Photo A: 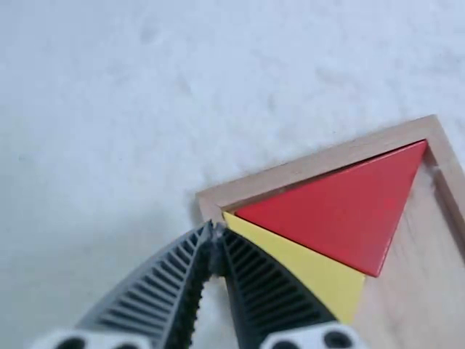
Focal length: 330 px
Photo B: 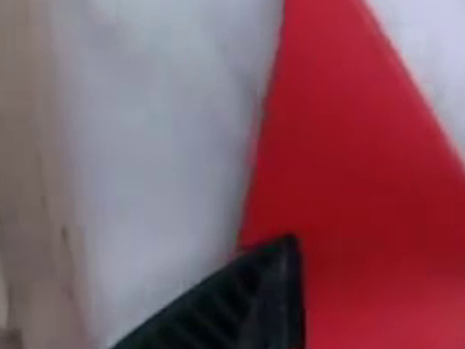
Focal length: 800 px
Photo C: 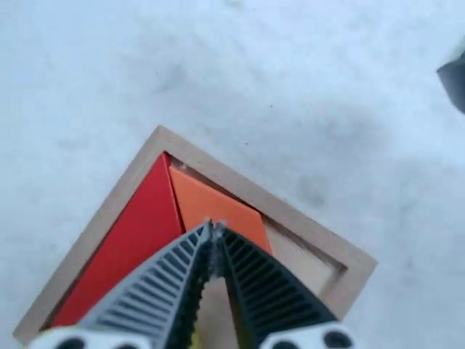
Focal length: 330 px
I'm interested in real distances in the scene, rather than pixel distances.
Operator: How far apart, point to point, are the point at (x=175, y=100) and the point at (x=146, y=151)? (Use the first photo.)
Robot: 1.1 in
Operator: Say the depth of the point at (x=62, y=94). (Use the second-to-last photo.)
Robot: 5.4 in
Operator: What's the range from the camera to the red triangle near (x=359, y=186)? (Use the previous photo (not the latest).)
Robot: 5.3 in
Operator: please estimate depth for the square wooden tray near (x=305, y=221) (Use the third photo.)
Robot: 5.6 in
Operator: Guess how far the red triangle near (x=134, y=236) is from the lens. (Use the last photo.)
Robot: 5.6 in
